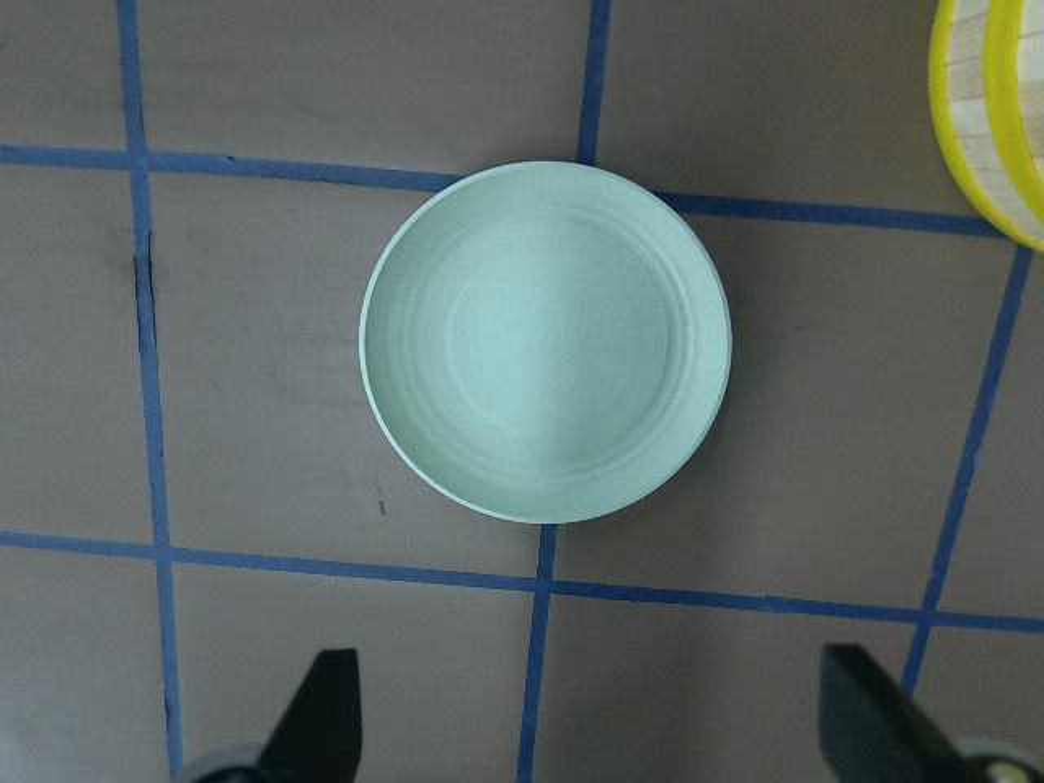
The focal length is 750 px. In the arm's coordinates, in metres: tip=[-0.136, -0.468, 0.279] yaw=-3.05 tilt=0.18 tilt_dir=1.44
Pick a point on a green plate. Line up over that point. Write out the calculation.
Green plate: at (545, 340)
Where the gripper would land: (567, 359)
Offset right in the image ≈ -0.013 m
Offset up in the image ≈ 0.012 m
Image right, in the arm's axes = (cos(yaw), sin(yaw)) = (cos(-3.05), sin(-3.05)) = (-0.996, -0.091)
Image up, in the arm's axes = (-sin(yaw), cos(yaw)) = (0.091, -0.996)
Move = offset right · image right + offset up · image up = -0.013 · (-0.996, -0.091) + 0.012 · (0.091, -0.996) = (0.014, -0.011) m
Target = tip + move = (-0.136, -0.468) + (0.014, -0.011) = (-0.122, -0.479) m
Distance to move = √(0.014² + (-0.011)²) = 0.018 m
Lined up before the move (within 0.02 m)? 0.018 < 0.02, so yes
